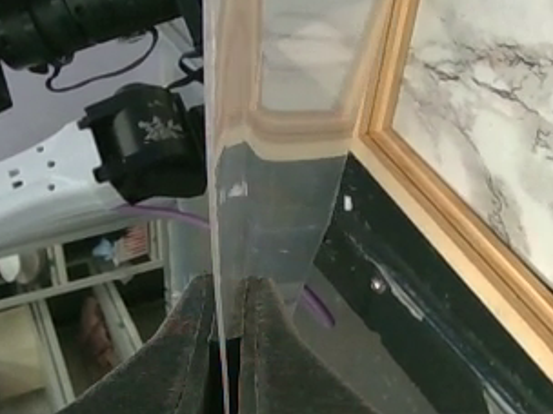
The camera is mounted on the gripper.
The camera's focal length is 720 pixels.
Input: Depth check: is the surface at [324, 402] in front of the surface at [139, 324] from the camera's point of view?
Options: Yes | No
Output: Yes
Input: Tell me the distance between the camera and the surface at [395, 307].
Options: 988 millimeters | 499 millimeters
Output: 499 millimeters
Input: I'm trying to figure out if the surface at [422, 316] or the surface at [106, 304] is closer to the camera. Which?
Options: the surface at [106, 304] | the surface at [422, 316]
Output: the surface at [422, 316]
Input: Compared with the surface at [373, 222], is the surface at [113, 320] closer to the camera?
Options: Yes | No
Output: No
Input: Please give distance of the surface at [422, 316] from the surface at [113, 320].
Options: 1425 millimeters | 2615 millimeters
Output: 2615 millimeters
